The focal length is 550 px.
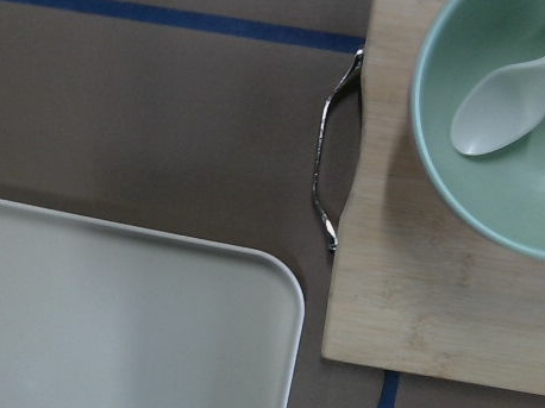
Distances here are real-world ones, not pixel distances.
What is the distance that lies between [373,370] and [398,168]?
12.0 centimetres

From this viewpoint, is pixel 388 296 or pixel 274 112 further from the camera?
pixel 274 112

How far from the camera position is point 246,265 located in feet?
1.065

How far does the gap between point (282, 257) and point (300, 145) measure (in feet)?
0.217

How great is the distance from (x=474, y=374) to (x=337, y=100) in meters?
0.171

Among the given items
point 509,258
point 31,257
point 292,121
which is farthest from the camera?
point 31,257

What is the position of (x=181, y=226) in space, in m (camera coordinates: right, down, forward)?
(-0.054, 0.013, 0.330)

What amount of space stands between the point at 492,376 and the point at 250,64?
0.728ft

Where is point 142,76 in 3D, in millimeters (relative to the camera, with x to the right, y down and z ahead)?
(-76, -74, 329)

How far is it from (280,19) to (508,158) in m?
0.149

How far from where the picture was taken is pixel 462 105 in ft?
0.858

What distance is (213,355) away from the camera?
32.8 centimetres

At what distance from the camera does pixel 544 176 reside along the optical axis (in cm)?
26.5

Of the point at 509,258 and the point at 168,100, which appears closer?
the point at 509,258

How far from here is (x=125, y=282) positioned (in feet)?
1.093

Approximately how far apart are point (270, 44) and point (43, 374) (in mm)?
239

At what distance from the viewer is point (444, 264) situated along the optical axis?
11.58 inches

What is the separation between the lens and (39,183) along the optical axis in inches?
13.38

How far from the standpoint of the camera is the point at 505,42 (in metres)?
0.259

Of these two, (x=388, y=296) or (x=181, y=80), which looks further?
(x=181, y=80)

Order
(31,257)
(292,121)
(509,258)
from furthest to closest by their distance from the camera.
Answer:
(31,257) > (292,121) > (509,258)

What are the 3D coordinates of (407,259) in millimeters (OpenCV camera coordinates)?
(74, 31, 297)

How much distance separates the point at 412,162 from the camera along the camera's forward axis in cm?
29.5
